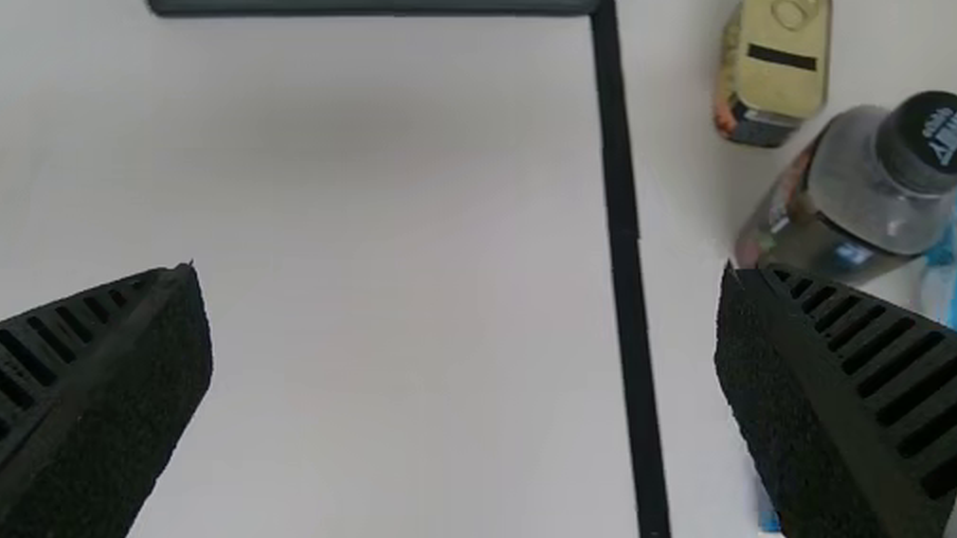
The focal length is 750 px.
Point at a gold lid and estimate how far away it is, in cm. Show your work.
Position in the image: (787, 10)
Opposite edges: (739, 41), (828, 49)
Size in the image = √((828 - 739)² + (49 - 41)²) = 89 px
Real size ≈ 5.5 cm
Distance from the camera = focal length × real size / size in the image = 750 × 5.5 / 89 = 46.3 cm
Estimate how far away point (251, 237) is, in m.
0.444
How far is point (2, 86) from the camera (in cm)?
46.9
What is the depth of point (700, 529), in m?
0.401
